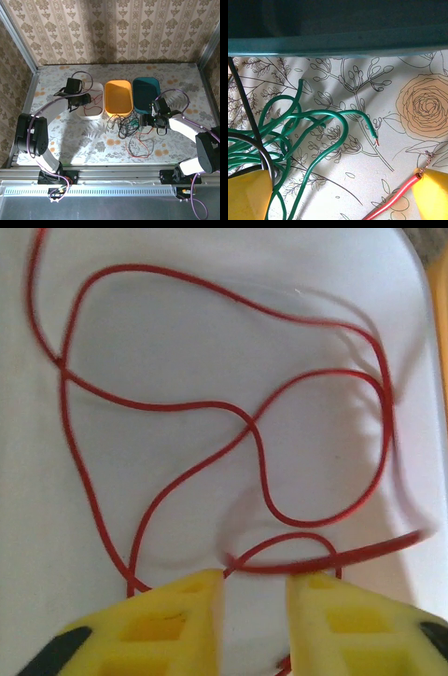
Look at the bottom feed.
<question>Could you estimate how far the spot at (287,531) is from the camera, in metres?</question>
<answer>0.187 m</answer>
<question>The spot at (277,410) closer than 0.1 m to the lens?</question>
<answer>no</answer>
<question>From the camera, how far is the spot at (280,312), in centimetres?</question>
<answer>19.6 cm</answer>
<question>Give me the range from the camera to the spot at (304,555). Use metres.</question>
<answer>0.188 m</answer>
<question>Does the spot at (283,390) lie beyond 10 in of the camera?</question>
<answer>no</answer>
